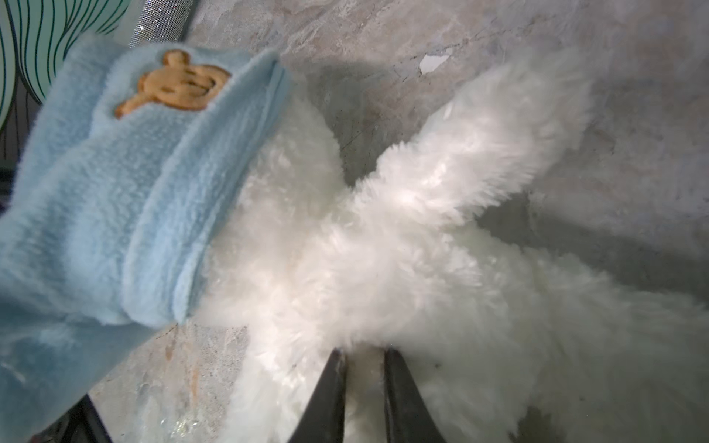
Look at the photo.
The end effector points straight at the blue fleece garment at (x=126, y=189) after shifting 8 cm to the left and 6 cm up.
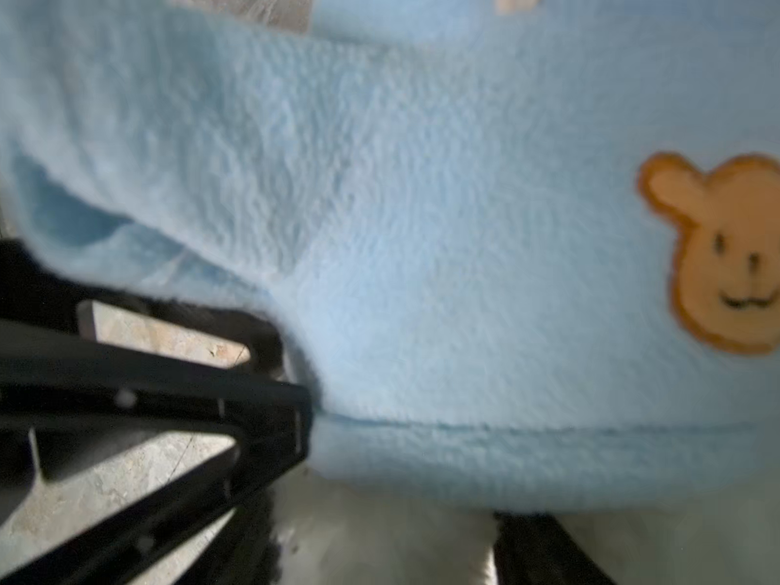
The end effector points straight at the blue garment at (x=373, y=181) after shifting 0 cm to the left and 8 cm up.
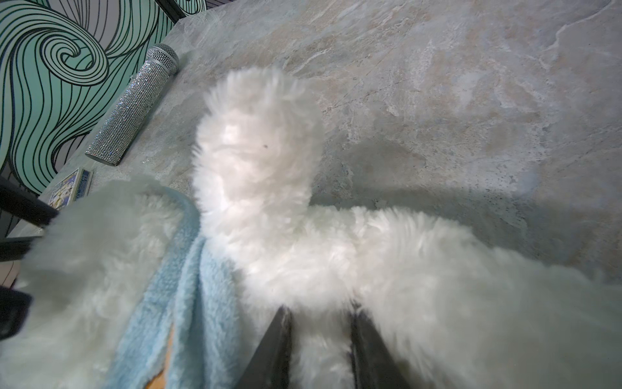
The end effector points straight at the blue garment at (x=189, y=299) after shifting 5 cm to the left and 1 cm up.
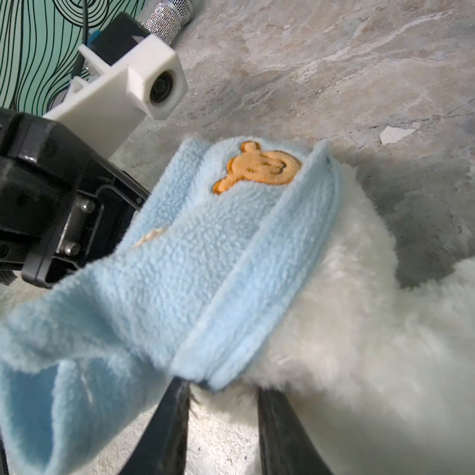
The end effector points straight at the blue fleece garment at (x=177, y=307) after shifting 1 cm to the left and 3 cm up.
